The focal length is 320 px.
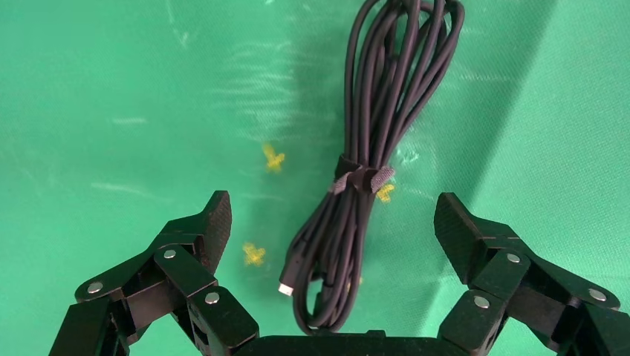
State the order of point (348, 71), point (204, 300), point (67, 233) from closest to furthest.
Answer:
point (204, 300) → point (348, 71) → point (67, 233)

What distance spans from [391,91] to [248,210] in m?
0.103

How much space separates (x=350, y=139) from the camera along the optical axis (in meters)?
0.156

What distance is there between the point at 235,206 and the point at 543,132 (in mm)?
168

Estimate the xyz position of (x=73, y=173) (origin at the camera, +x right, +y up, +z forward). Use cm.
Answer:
(-14.6, 0.5, 19.3)

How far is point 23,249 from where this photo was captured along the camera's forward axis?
21.1 cm

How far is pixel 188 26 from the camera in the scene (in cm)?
16.4

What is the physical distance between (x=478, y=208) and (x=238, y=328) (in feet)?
0.482

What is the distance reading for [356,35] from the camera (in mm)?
148

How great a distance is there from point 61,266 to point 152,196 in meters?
0.089

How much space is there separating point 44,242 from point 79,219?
0.033 m

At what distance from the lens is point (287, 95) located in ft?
0.554

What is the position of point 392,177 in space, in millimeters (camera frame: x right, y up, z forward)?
(42, 2, 175)

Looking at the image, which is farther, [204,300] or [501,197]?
[501,197]

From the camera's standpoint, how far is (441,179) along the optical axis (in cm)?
17.3

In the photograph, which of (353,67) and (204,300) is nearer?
(204,300)

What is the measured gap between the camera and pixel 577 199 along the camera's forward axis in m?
0.169

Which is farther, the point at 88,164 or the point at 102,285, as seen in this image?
the point at 88,164

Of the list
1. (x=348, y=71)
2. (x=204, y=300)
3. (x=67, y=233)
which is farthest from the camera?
(x=67, y=233)

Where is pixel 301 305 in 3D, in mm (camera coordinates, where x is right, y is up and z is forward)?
(-7, -67, 173)

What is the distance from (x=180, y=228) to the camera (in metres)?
0.122

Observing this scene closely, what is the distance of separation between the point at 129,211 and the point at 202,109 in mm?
80

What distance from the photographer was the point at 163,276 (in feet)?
0.334
